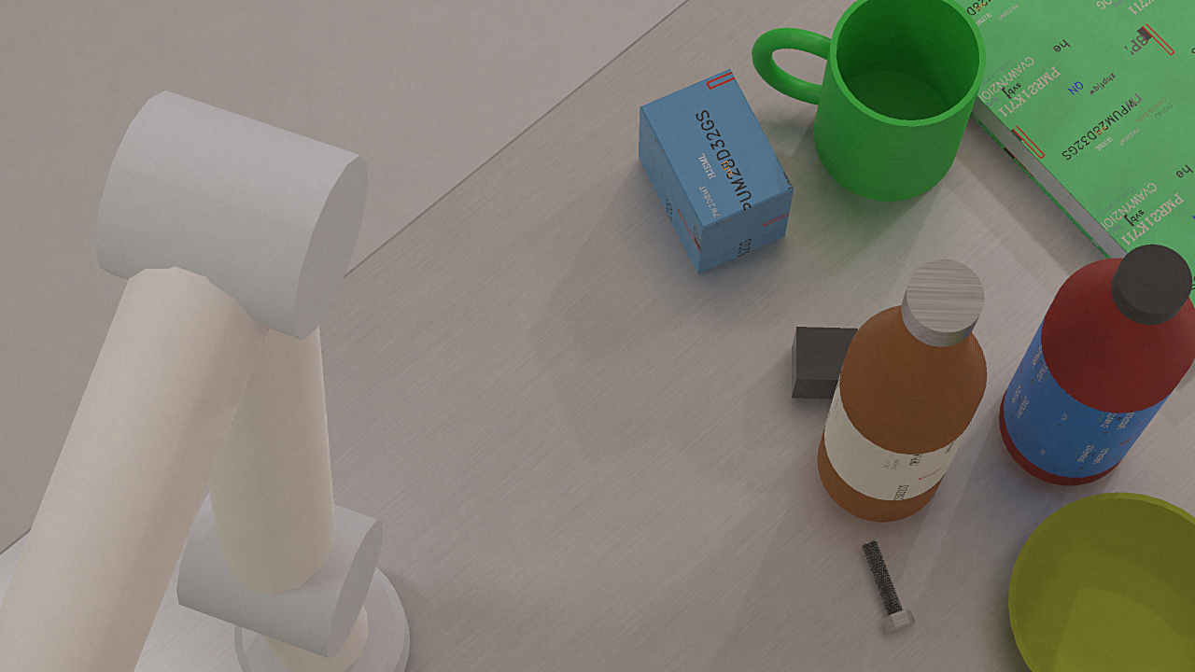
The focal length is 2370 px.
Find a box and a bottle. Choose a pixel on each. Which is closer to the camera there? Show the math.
Box: pixel (714, 171), depth ~ 111.0 cm
Bottle: pixel (1100, 366), depth ~ 98.5 cm
Compare the depths: 98.5 < 111.0
Closer to the camera: bottle
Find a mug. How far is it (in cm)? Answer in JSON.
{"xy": [892, 80], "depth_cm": 118.8}
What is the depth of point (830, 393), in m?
1.13
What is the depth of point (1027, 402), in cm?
106.8
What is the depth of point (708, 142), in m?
1.11
